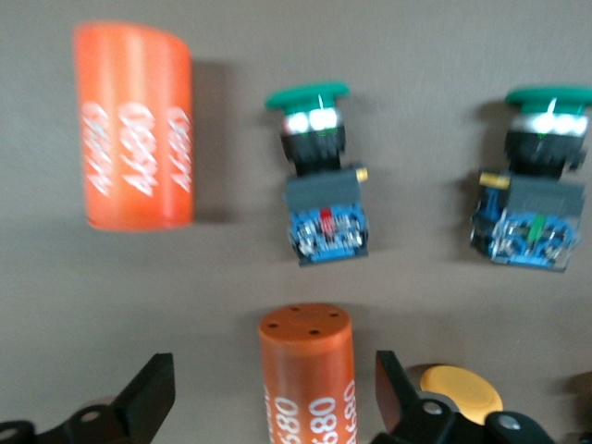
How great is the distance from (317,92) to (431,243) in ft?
0.316

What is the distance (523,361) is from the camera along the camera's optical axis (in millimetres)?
193

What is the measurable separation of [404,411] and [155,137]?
0.136 m

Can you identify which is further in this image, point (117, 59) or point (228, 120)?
point (228, 120)

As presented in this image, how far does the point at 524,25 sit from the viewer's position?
165mm

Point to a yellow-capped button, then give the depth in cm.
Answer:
[459, 390], 17.7 cm

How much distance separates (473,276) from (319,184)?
9.8 cm

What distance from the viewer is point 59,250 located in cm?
19.5

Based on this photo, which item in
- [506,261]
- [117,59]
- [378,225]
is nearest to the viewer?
[117,59]

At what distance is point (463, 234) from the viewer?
18.4cm

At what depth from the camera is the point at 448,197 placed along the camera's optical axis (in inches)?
7.12

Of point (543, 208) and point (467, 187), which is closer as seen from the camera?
point (543, 208)

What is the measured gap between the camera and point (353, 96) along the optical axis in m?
0.174

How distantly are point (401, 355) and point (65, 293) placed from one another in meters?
0.191

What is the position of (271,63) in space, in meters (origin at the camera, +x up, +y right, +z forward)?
(0.079, -0.013, 0.174)

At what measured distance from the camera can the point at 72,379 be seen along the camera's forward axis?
0.209m

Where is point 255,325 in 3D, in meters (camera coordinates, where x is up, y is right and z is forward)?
(-0.055, -0.024, 0.198)

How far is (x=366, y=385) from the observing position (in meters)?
0.201
